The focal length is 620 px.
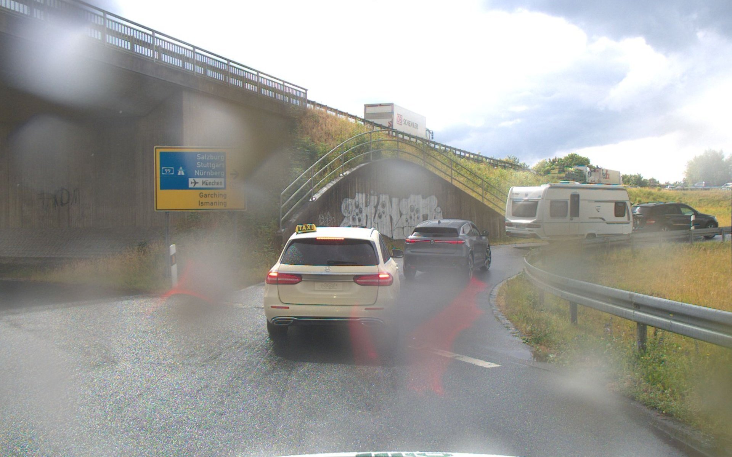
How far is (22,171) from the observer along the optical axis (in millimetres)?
25817

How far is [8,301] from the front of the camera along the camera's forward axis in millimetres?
12327

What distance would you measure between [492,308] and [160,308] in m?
5.99

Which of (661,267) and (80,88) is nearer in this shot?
(661,267)

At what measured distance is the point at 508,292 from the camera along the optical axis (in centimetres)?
1192

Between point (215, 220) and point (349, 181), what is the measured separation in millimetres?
5447

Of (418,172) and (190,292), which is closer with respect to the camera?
(190,292)

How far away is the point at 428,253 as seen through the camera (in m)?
15.6

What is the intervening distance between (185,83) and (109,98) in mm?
2714

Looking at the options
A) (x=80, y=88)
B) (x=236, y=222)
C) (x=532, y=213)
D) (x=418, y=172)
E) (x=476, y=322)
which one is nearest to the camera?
(x=476, y=322)

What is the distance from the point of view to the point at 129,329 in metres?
17.0

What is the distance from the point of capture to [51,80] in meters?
18.8

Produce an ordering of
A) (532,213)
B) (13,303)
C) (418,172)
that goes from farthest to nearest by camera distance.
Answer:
(418,172) → (532,213) → (13,303)

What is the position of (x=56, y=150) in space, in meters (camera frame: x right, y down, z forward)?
(-12.90, -2.92, 25.20)

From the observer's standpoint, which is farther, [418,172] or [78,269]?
[418,172]

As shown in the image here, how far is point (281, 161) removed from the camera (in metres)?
26.2

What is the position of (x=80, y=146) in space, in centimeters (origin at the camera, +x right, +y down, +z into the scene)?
(-1169, -301, 2468)

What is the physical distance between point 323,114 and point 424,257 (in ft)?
54.4

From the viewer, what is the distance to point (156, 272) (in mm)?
18135

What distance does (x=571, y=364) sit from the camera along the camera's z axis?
6.95 m

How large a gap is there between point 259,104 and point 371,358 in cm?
2116

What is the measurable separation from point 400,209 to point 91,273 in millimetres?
13012

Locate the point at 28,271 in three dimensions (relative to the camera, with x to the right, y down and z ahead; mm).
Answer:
(-12433, 1597, 22239)
